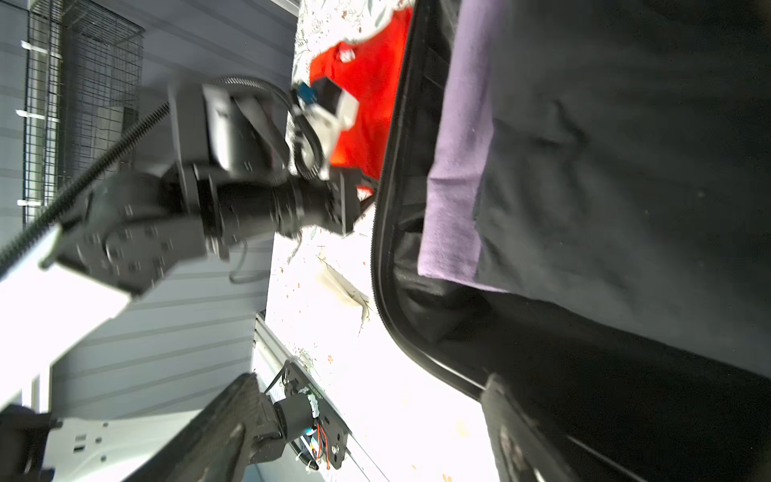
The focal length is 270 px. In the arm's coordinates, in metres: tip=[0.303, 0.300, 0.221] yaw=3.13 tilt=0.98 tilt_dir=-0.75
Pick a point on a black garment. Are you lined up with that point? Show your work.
Black garment: at (625, 201)
Where the gripper would land if lowered straight down: (534, 323)
Offset right in the picture ≈ 0.063 m
Offset up in the picture ≈ 0.073 m
Picture right, in the arm's axes = (cos(yaw), sin(yaw)) = (cos(3.13), sin(3.13)) = (-1.000, 0.012)
Picture up, in the arm's axes = (-sin(yaw), cos(yaw)) = (-0.012, -1.000)
Move = offset right · picture right + offset up · picture up = 0.063 · (-1.000, 0.012) + 0.073 · (-0.012, -1.000) = (-0.064, -0.072) m
Target = tip + move = (0.303, 0.300) + (-0.064, -0.072) = (0.239, 0.228) m
Length of the move = √((-0.064)² + (-0.072)²) = 0.096 m
Lined up (within 0.02 m)? 0.096 ≥ 0.02, so no
